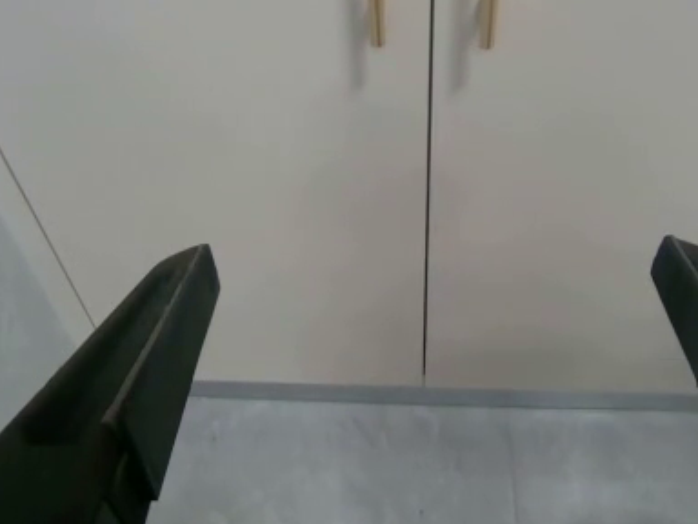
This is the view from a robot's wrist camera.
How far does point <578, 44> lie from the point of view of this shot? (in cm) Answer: 43.1 cm
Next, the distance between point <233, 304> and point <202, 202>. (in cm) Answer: 13.8 cm
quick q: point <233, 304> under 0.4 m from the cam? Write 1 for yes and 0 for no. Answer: 0
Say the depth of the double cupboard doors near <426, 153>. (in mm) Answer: 510 mm
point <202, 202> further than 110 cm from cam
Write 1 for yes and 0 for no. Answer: 0
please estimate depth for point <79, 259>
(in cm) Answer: 64.2 cm
